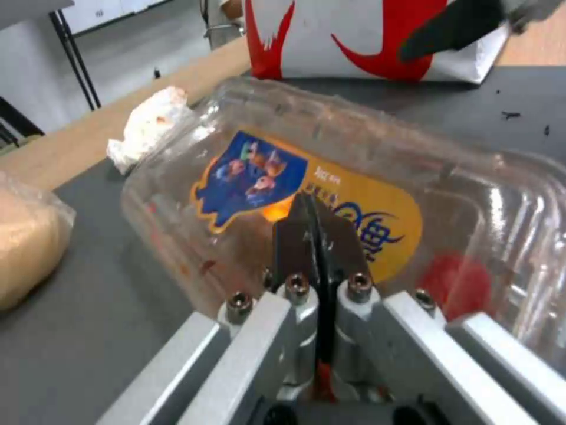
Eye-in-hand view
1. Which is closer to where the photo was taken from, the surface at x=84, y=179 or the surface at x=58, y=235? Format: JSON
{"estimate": "surface at x=58, y=235"}
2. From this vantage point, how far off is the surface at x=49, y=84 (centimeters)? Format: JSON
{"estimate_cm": 219.2}
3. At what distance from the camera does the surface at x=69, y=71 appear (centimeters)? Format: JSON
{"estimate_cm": 226.5}
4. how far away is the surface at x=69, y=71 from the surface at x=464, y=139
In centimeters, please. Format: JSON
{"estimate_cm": 288.8}
